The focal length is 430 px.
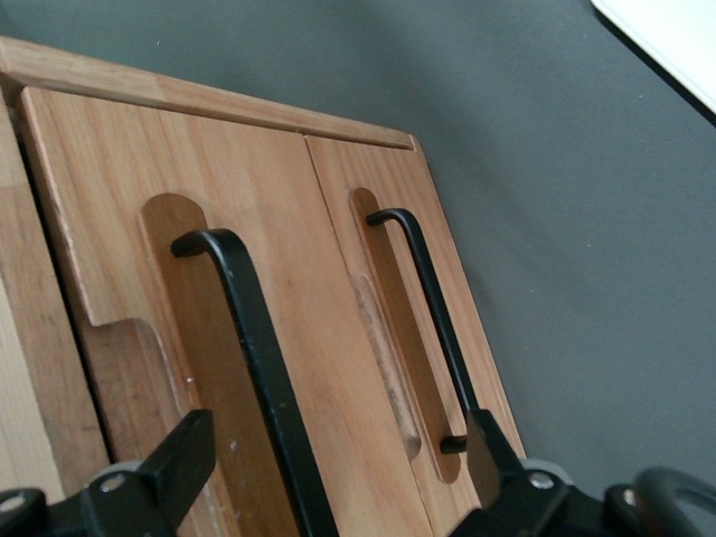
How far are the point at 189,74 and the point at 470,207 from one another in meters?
0.432

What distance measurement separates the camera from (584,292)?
34.3 centimetres

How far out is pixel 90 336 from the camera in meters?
0.152

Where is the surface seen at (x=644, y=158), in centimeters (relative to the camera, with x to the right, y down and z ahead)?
(20.3, -8.0, 30.8)

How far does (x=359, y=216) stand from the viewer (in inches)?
11.47

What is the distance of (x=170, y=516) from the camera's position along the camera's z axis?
111 millimetres

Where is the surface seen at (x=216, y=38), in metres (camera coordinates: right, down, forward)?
(-0.185, -0.291, 0.539)

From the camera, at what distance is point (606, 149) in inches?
12.62

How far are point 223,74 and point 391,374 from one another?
1.497 feet

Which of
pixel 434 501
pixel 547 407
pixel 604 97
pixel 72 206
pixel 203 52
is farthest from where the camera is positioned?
pixel 203 52

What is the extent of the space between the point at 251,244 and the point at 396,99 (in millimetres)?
264

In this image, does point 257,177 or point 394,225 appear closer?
point 257,177

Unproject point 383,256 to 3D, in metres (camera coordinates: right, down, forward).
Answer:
(0.014, -0.009, 0.302)

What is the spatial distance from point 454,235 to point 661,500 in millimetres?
322

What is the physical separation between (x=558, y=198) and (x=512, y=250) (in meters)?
0.056

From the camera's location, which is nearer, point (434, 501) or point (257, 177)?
point (257, 177)

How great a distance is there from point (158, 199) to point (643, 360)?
1.145 feet

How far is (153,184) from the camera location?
18.7cm

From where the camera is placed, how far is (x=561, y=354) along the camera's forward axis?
36.0cm

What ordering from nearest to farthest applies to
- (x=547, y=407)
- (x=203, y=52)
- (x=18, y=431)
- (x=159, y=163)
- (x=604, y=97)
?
(x=18, y=431) → (x=159, y=163) → (x=604, y=97) → (x=547, y=407) → (x=203, y=52)

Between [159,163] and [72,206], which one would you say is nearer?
[72,206]

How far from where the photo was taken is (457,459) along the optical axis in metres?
0.297

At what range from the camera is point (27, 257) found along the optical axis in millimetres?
145
